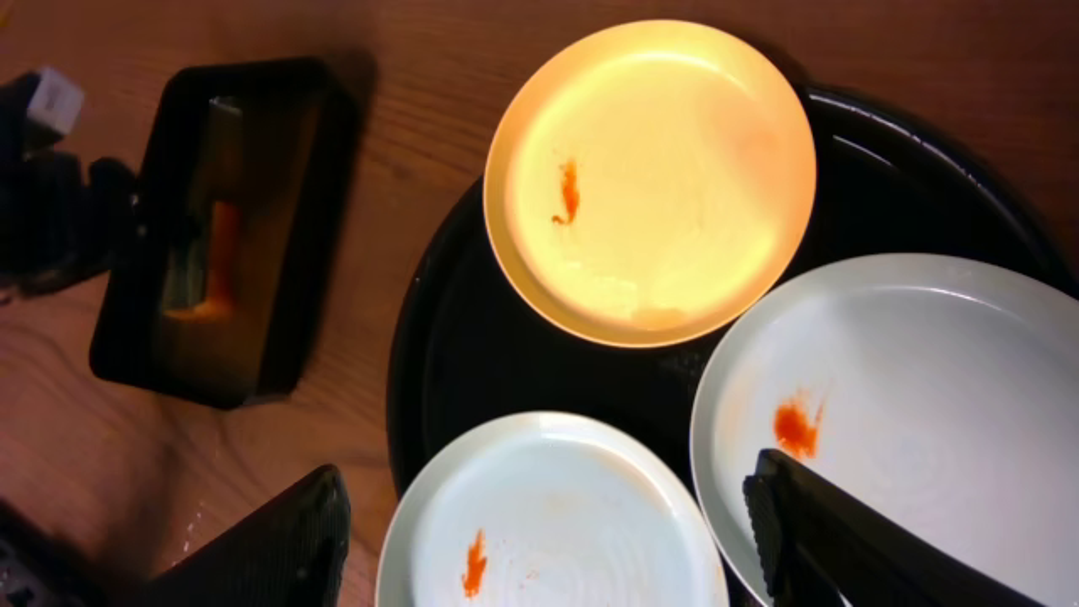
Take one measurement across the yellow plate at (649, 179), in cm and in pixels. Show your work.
Real size: about 18.3 cm
Edges: (484, 183), (815, 183)
Size in pixels = 815 - 484 = 331 px
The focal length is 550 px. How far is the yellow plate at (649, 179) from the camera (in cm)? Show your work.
Depth = focal length * real size / size in pixels = 550 * 18.3 / 331 = 30.4 cm
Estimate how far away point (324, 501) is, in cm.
9.0
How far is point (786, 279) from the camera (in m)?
0.295
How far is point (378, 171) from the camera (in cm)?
41.9
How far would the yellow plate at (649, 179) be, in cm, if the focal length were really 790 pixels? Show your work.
Depth = focal length * real size / size in pixels = 790 * 18.3 / 331 = 43.7 cm
